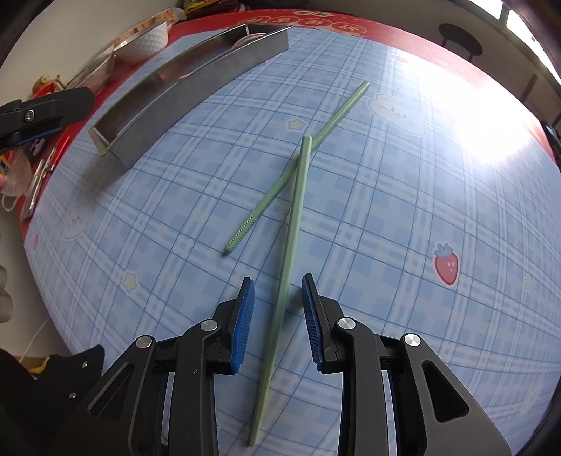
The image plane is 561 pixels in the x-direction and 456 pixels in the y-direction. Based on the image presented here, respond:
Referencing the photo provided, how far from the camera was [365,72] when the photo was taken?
0.197m

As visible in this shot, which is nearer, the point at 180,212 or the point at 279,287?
the point at 279,287

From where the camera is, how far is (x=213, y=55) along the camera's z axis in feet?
0.752

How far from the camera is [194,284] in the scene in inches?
5.31

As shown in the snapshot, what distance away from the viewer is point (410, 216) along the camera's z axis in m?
0.134

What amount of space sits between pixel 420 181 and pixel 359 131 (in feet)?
0.221

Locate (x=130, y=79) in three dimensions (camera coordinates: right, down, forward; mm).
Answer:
(-301, -316, 282)

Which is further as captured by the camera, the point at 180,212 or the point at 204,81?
the point at 204,81

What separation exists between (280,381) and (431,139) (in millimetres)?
236

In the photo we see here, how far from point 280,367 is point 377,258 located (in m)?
0.091

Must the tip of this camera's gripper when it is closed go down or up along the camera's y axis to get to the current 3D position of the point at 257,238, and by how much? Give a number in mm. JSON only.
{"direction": "up", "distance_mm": 33}

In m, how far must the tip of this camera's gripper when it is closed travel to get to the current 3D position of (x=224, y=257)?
0.042

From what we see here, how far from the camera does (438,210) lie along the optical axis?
132mm

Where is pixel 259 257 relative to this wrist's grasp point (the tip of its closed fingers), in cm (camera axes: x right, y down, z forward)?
(-1.2, -2.1, 0.7)

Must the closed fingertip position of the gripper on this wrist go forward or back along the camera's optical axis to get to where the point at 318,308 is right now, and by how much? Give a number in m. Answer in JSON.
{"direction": "back", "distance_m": 0.040}

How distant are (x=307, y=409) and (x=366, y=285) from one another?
8.9 cm

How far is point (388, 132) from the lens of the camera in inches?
6.32

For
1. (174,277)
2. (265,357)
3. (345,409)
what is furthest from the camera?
(174,277)

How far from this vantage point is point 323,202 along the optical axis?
0.472 ft

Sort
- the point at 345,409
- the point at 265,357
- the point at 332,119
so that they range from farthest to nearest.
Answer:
the point at 332,119 > the point at 265,357 > the point at 345,409

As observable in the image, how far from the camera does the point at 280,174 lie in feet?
0.509

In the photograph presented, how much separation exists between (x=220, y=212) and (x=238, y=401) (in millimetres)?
131

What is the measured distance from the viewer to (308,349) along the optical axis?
0.375ft

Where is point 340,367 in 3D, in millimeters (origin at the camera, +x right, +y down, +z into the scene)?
(23, 48, 64)

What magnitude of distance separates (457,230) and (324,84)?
0.631 ft

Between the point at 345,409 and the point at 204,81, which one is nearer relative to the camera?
the point at 345,409

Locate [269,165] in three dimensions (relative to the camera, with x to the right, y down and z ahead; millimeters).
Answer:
(-5, -51, 159)
